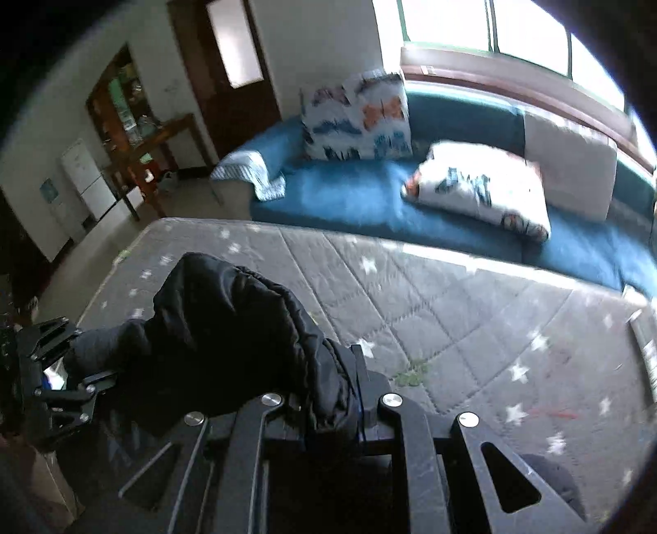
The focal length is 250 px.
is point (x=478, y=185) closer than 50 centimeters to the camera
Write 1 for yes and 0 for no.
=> 0
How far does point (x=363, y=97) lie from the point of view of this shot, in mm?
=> 1058
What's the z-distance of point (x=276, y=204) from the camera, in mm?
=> 959
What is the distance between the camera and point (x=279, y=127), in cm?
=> 124
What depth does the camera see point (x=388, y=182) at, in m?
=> 0.98
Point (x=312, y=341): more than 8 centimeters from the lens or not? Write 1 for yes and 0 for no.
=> 1
